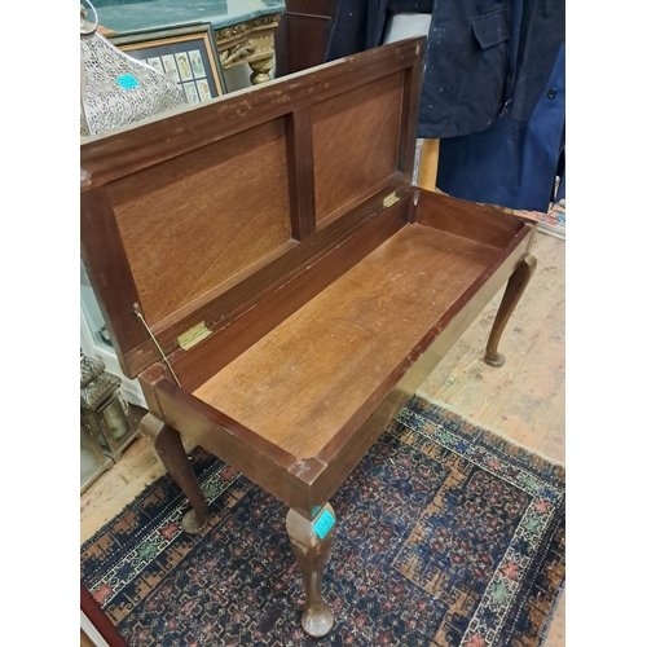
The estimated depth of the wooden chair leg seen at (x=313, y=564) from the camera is 1.24 m.
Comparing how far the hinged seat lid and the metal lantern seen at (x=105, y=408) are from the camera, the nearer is the hinged seat lid.
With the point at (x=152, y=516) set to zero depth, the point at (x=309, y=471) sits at -0.55 m.
